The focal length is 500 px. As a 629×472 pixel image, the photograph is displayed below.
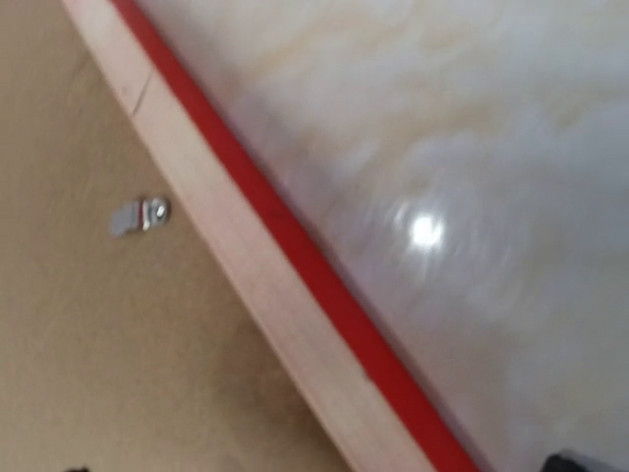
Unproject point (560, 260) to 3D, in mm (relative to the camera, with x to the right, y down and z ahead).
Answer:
(51, 5, 95)

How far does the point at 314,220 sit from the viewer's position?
0.124 meters

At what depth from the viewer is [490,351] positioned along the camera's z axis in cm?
10.0

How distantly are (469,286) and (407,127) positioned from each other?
3.9 centimetres

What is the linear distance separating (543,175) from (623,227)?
19mm

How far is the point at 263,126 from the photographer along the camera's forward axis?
0.440 ft

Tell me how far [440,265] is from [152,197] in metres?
0.092

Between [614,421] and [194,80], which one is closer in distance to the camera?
[614,421]

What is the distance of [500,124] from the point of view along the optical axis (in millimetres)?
103

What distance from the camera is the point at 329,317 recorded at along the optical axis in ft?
0.351

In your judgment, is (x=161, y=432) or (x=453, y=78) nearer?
(x=453, y=78)

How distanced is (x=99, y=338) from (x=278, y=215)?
0.089 metres

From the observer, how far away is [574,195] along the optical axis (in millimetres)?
94

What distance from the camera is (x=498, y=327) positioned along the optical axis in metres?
0.100

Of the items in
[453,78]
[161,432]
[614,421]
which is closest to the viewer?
[614,421]

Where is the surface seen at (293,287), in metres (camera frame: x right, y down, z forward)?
(-0.004, 0.011, 0.111)

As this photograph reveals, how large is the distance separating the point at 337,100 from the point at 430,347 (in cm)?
6.4

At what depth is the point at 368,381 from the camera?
3.98 inches

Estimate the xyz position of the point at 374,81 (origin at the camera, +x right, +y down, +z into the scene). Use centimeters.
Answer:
(1.6, -3.8, 11.8)

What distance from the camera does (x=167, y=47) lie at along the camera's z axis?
0.154 m

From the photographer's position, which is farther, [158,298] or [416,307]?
[158,298]

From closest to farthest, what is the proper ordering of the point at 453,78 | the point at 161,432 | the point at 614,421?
1. the point at 614,421
2. the point at 453,78
3. the point at 161,432
